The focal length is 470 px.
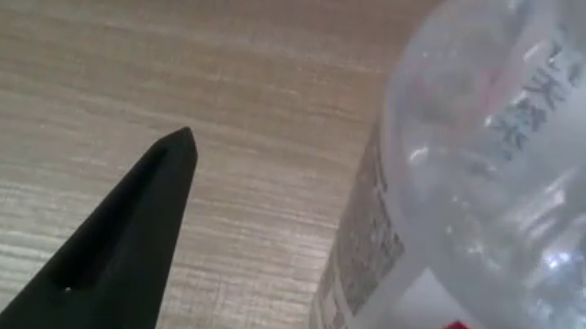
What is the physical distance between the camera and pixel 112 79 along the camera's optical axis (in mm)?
234

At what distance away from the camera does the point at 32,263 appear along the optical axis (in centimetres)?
18.8

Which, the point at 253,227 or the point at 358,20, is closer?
the point at 253,227

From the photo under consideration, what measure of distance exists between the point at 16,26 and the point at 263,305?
0.184 metres

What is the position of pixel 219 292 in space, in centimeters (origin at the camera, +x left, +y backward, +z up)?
(2.9, -19.1, -5.1)

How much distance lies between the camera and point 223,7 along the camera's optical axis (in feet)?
0.863

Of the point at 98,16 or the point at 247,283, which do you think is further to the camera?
the point at 98,16

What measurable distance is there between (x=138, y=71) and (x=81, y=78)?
0.085ft

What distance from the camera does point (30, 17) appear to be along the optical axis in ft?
0.810

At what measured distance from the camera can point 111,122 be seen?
0.222m

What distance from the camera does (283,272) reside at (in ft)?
0.646

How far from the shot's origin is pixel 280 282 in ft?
0.640

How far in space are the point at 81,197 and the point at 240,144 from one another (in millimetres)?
70

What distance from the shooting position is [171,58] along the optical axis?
24.4 cm

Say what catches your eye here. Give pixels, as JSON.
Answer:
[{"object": "white label", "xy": [572, 196]}]

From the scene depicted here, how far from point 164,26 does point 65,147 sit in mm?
82

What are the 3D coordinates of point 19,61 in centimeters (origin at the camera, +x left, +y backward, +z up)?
(12.9, -23.4, 4.9)
